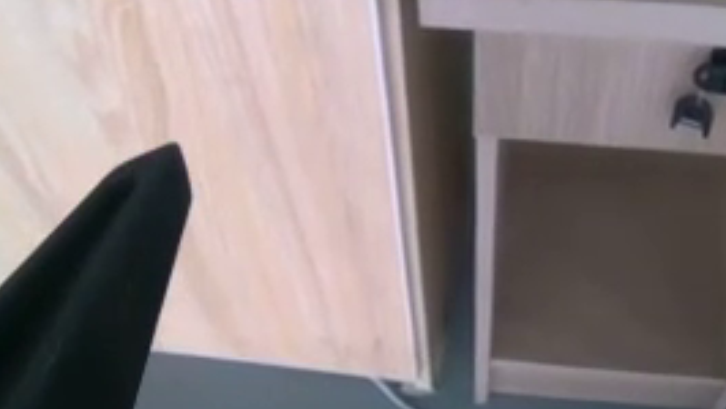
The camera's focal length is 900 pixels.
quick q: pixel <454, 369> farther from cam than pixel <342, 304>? Yes.
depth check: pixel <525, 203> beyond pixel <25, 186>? Yes.
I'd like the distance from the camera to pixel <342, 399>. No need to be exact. 112 cm from the camera.
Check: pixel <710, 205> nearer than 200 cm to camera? Yes.
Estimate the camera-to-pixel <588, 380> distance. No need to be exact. Around 101 cm.
